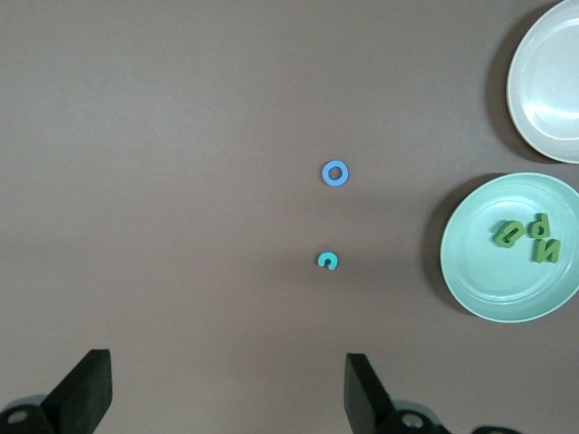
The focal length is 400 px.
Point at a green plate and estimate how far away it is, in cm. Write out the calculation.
Location: (495, 281)
Opposite edges: (509, 174), (509, 321)
Size in the image = 321 - 174 = 147 px
True size ~ 19.6 cm
Distance = focal length * true size / size in the image = 400 * 19.6 / 147 = 53.3 cm
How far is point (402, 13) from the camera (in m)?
0.48
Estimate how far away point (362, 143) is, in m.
0.51
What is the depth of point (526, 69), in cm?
48.4
